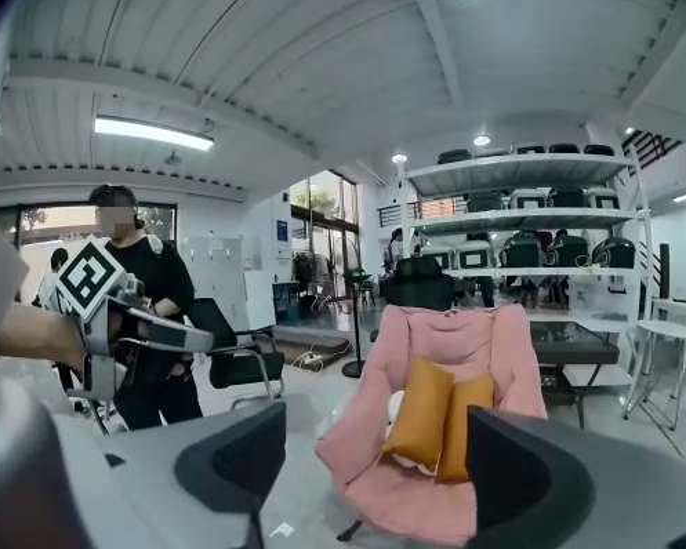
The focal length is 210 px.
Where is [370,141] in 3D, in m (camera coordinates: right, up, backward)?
(0.306, 1.696, -2.457)

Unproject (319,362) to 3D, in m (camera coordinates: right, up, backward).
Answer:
(-0.289, -1.001, -2.274)

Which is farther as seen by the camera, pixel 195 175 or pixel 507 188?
pixel 195 175

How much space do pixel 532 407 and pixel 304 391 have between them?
1887 mm

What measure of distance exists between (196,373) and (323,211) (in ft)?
17.490

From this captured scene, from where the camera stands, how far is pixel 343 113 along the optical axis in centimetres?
219.1

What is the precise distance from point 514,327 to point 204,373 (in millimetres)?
3262

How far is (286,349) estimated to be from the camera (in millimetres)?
2799

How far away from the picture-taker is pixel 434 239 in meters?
2.075

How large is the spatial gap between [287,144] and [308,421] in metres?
3.021

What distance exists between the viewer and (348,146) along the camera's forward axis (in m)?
2.637

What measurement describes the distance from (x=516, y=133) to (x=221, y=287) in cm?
481.7

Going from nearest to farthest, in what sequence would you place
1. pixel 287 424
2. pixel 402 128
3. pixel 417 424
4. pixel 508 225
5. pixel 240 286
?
pixel 417 424, pixel 287 424, pixel 508 225, pixel 402 128, pixel 240 286

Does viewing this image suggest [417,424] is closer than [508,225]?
Yes

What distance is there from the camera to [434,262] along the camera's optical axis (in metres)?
1.421

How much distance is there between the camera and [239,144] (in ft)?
8.400

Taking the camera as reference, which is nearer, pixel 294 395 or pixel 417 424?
pixel 417 424

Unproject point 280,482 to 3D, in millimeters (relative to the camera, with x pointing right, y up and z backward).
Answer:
(-380, -1087, -788)

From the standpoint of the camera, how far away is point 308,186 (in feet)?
19.603

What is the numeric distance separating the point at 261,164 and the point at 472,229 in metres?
3.178

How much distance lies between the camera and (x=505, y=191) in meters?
1.687

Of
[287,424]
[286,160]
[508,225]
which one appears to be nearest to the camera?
[287,424]

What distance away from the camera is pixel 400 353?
2.719 feet
